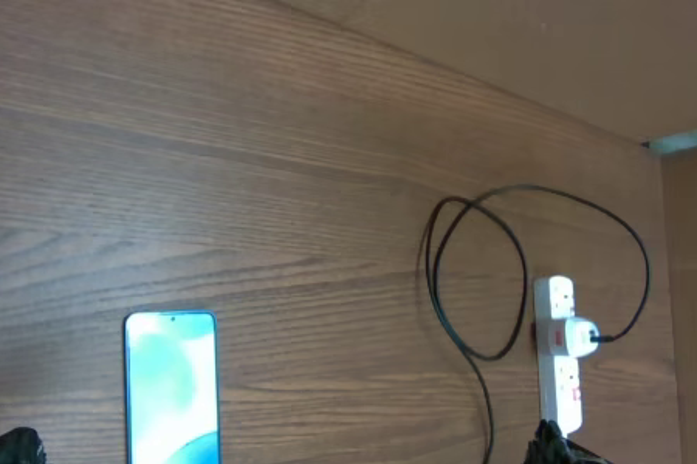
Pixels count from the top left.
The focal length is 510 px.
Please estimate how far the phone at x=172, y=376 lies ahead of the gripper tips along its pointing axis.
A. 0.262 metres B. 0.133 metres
A
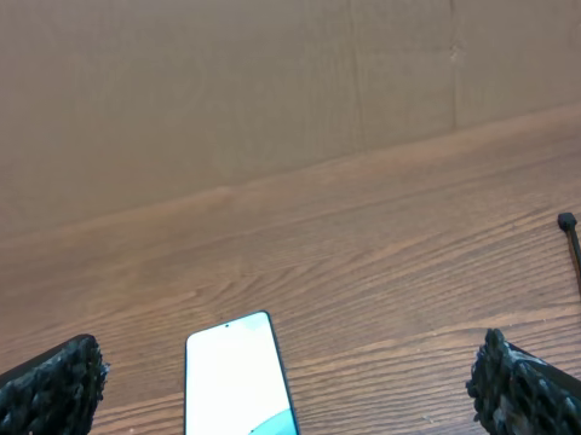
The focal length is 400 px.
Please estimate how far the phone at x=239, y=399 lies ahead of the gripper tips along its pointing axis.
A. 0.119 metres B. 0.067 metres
A
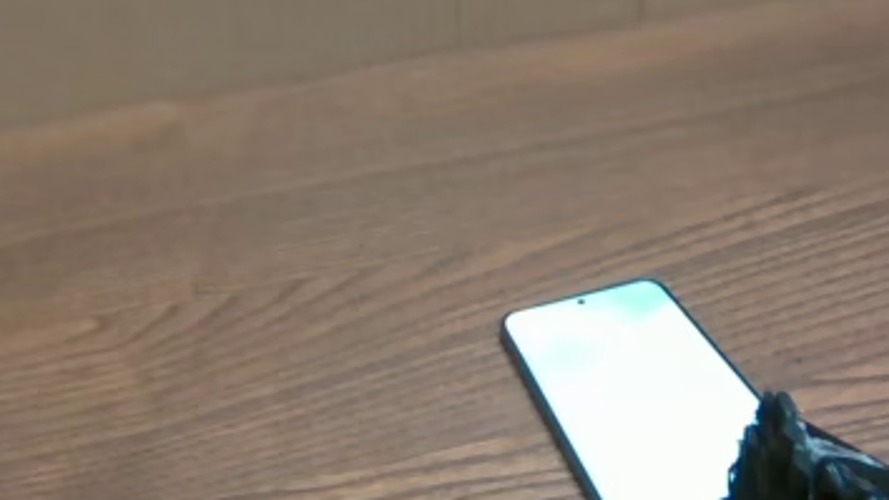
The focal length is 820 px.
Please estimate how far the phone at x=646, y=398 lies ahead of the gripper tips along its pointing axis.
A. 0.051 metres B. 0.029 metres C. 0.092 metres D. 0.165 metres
D
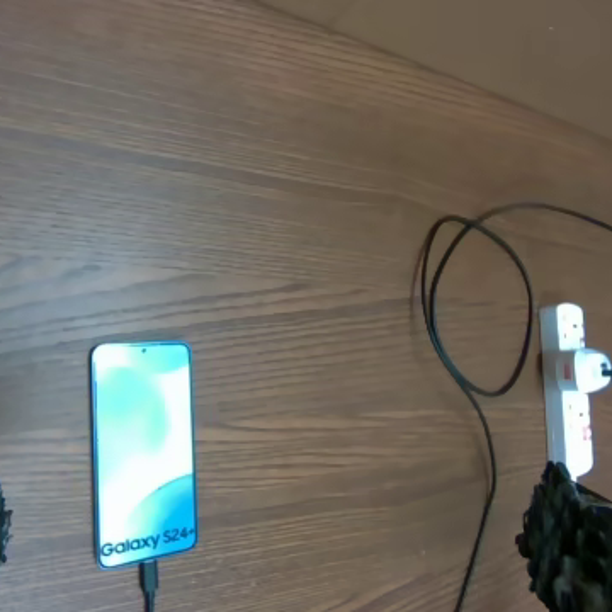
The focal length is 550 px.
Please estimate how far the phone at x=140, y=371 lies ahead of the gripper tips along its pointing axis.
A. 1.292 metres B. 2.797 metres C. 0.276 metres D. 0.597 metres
C
